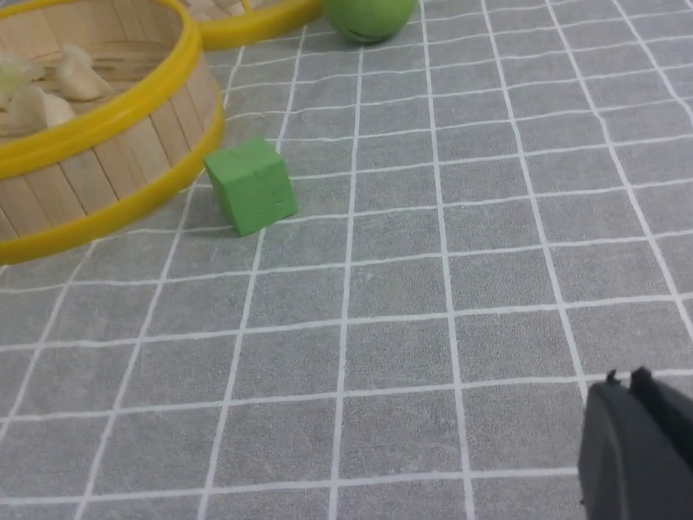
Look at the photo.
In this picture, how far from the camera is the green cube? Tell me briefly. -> It's about 340 mm away.
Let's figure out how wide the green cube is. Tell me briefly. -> Somewhere near 39 mm.
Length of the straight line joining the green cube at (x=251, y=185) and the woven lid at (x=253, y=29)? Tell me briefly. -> Best guess: 256 mm.
